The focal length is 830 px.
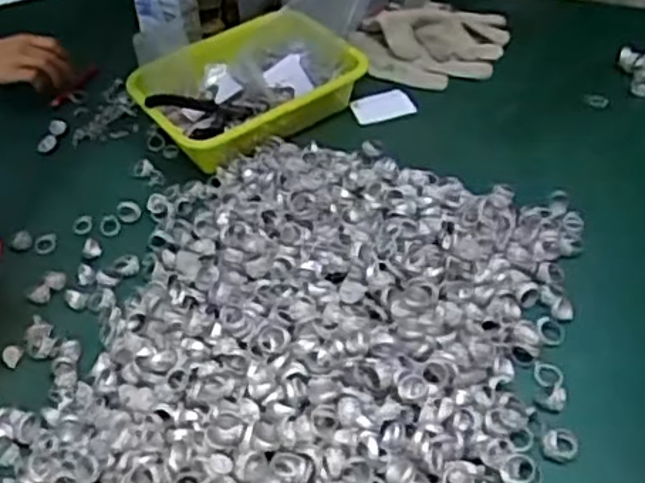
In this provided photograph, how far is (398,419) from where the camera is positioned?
68.9 centimetres

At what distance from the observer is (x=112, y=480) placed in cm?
67.1

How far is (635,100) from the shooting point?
1.080 m

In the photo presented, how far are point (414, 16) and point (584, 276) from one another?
0.465 metres

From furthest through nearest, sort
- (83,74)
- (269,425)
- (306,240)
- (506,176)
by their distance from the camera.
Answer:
(83,74)
(506,176)
(306,240)
(269,425)

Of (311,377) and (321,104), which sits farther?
(321,104)

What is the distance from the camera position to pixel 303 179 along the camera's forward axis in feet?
2.989

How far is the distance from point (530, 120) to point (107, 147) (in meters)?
0.545

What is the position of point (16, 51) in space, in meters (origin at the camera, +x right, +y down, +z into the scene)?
(-0.419, -0.259, 1.092)

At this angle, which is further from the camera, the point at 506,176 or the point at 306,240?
the point at 506,176

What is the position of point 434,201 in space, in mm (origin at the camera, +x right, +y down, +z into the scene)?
(114, -43, 879)

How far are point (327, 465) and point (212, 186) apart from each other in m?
0.428

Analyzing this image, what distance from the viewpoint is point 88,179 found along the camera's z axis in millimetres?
1025

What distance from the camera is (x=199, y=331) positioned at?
0.742 m

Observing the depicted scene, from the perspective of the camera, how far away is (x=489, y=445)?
71.6 cm

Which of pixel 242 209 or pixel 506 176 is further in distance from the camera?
pixel 506 176

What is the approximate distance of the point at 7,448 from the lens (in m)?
0.742

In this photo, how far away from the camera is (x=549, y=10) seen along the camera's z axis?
3.913 ft

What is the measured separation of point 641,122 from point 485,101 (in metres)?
0.186

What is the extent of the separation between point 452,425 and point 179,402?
0.226 meters

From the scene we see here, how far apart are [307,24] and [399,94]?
0.171 meters

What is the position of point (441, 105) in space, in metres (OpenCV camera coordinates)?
(0.152, -0.177, 1.096)

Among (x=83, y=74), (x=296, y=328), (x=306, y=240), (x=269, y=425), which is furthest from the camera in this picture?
(x=83, y=74)
